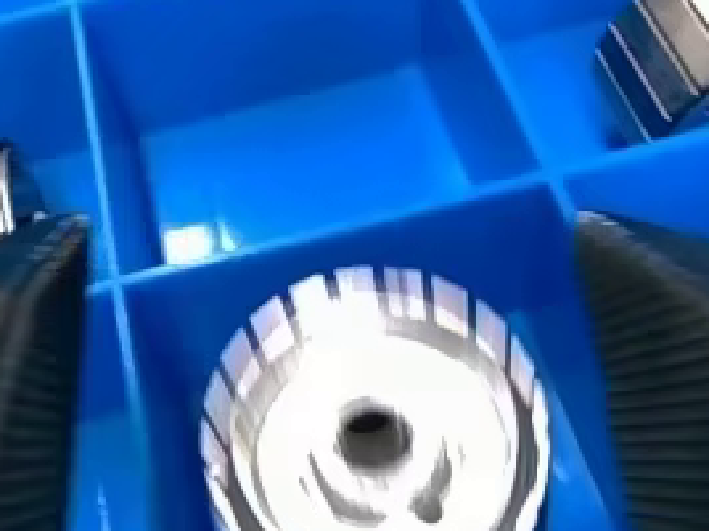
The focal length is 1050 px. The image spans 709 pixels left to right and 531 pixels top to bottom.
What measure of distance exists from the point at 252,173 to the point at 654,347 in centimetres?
9.5

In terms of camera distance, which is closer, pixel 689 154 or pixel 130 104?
pixel 689 154

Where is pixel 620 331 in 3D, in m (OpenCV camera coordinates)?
(0.023, 0.006, 0.097)

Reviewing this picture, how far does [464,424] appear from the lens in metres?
0.125

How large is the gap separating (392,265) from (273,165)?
0.041 meters

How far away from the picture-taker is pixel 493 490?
122mm

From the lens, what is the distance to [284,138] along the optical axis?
0.175 metres

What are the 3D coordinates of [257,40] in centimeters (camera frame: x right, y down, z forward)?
(-1.6, -3.7, 16.8)

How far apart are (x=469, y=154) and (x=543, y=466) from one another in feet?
0.191

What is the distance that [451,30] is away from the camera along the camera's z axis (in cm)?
16.0

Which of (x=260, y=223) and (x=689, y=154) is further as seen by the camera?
(x=260, y=223)

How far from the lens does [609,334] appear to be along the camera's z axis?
0.099 metres

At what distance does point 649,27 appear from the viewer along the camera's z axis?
154 mm

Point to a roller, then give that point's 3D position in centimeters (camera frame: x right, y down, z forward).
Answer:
(376,447), at (0.2, 2.1, 12.4)

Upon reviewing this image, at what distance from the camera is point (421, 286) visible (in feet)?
0.427

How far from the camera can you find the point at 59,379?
83mm

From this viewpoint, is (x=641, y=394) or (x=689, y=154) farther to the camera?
(x=689, y=154)
